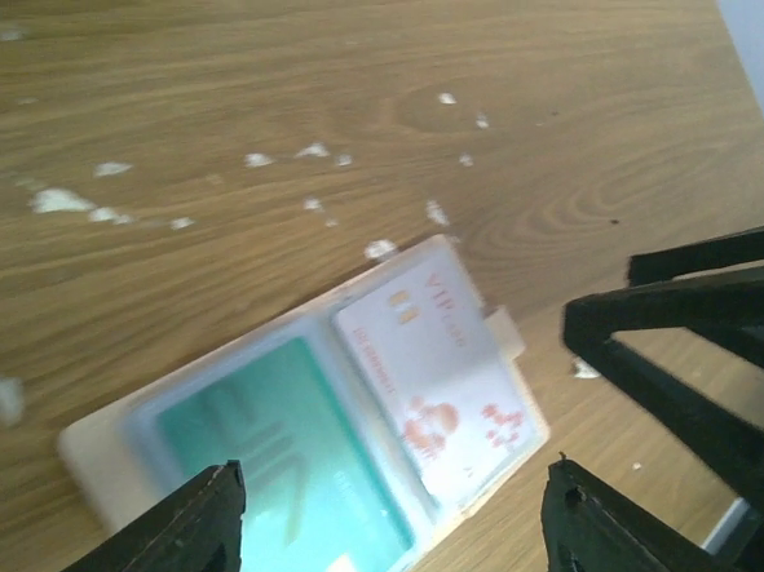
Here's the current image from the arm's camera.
Question: What about the white card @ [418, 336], within 7.9 in of the jaw tips? Return a boolean.
Answer: true

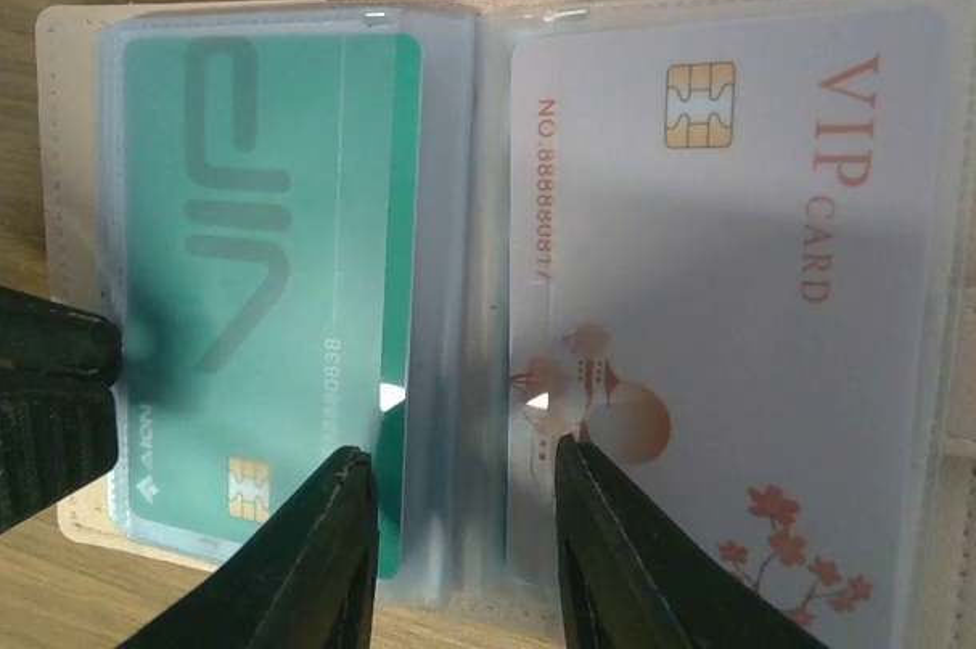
Question: What about the beige card holder @ [66, 29], within 2 in of the jaw tips? Return a boolean.
Answer: false

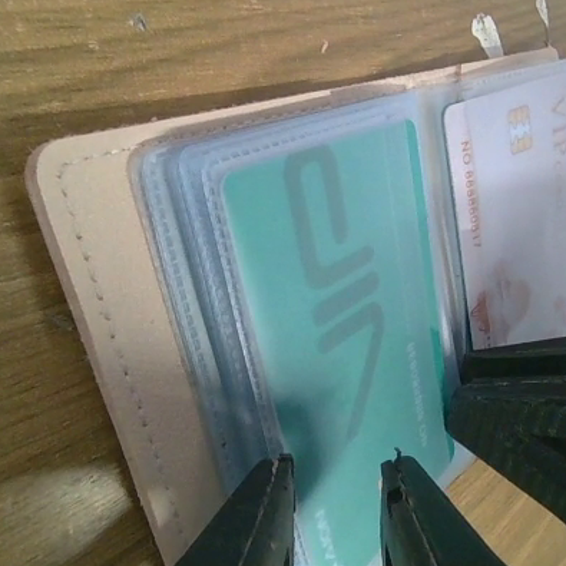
Question: What about the white card @ [515, 139], within 2 in of the jaw tips? Return a boolean.
Answer: false

